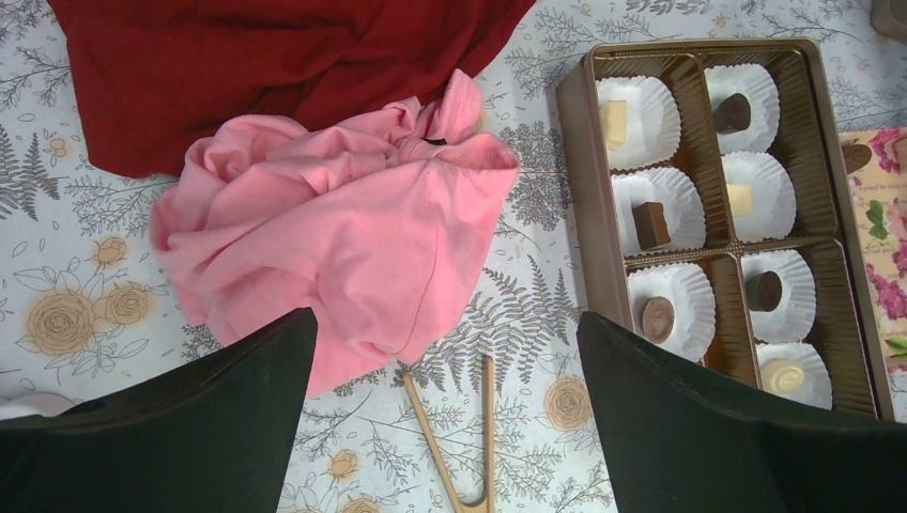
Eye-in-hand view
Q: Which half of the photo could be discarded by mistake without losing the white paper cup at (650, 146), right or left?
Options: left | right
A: left
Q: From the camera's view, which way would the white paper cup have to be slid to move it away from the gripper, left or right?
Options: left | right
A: right
